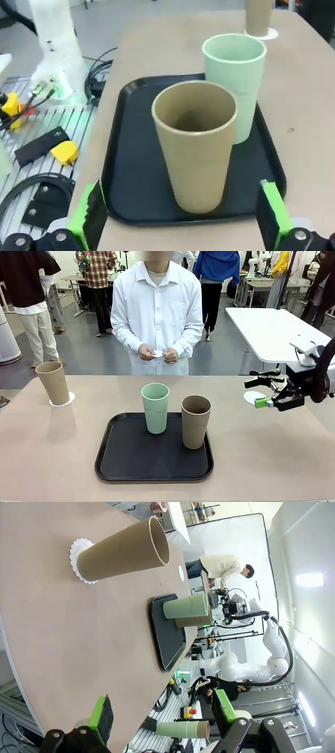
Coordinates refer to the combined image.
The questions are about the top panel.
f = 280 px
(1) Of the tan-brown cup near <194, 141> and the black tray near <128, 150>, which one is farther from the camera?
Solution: The black tray sits farther back.
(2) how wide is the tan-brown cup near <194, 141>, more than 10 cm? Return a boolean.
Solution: false
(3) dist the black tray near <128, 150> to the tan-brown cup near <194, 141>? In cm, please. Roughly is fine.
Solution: Roughly 22 cm.
